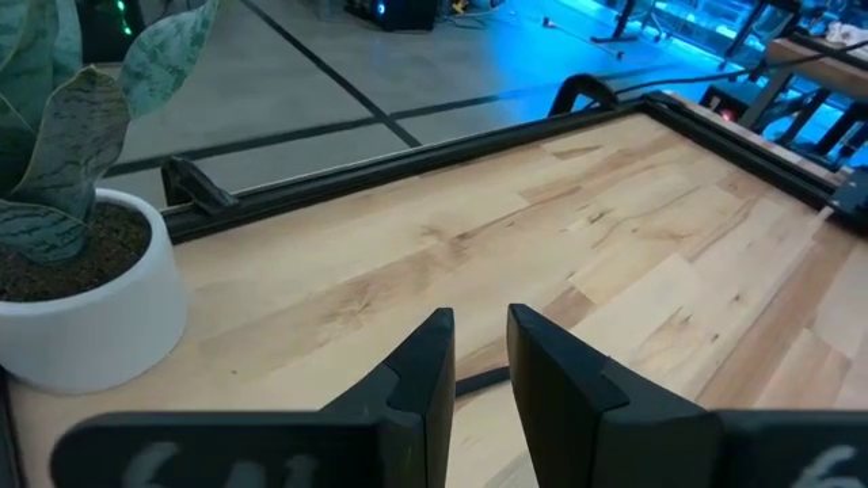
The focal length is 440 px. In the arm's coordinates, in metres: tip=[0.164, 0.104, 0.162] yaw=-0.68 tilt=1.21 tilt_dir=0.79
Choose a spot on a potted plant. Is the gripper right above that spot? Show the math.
Potted plant: pixel (91, 286)
Where the gripper would land: below the image
Gap right in the image: about -0.161 m
Gap up in the image: about 0.081 m
Image right, in the arm's axes = (cos(yaw), sin(yaw)) = (cos(-0.68), sin(-0.68)) = (0.778, -0.629)
Image up, in the arm's axes = (-sin(yaw), cos(yaw)) = (0.629, 0.778)
Move = gap right * image right + gap up * image up = -0.161 * (0.778, -0.629) + 0.081 * (0.629, 0.778) = (-0.074, 0.164) m
Target = tip + move = (0.164, 0.104) + (-0.074, 0.164) = (0.090, 0.268) m
Length of the move = sqrt((-0.074)^2 + 0.164^2) = 0.180 m
Lined up (within 0.02 m)? 0.180 >= 0.02, so no
